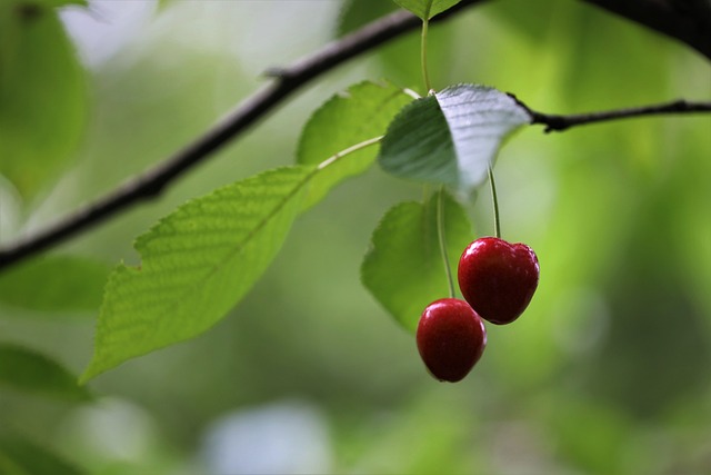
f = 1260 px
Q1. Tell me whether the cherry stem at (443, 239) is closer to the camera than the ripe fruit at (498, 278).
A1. Nope.

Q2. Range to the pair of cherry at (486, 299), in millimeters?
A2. 291 mm.

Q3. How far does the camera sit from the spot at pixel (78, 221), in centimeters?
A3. 42.4 cm.

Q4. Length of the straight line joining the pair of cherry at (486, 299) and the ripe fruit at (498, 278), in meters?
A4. 0.006 m.

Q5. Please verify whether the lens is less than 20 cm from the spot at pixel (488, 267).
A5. Nope.

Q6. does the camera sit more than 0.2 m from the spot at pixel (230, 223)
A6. Yep.

